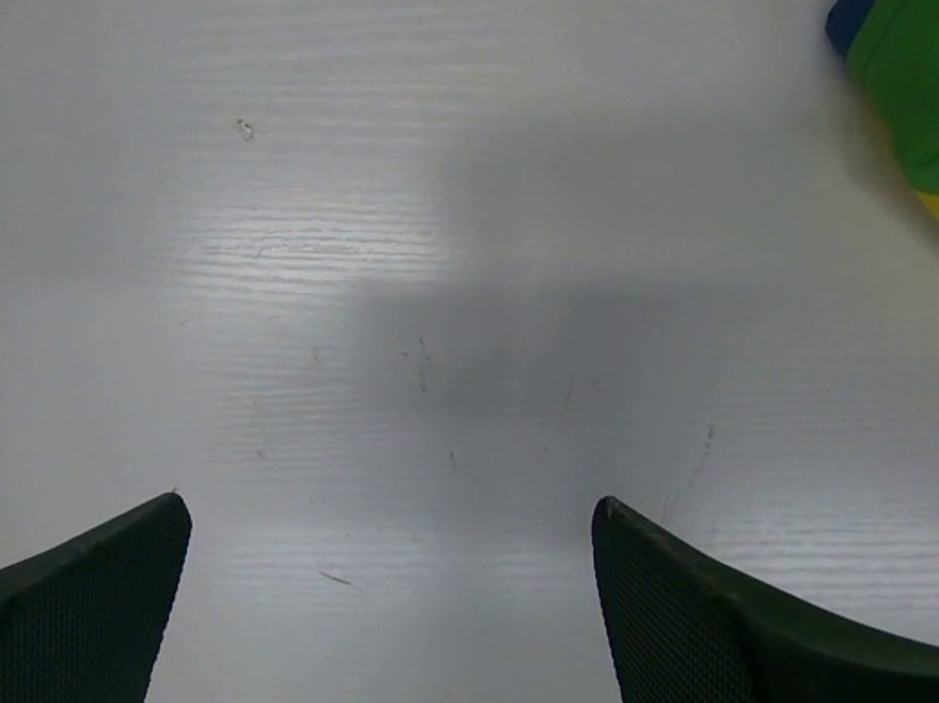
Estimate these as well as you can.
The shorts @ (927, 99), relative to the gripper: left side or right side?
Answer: right
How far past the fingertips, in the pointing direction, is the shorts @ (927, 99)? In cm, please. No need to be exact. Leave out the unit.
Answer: 11
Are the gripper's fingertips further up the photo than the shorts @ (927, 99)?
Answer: no
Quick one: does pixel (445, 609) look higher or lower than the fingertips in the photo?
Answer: lower
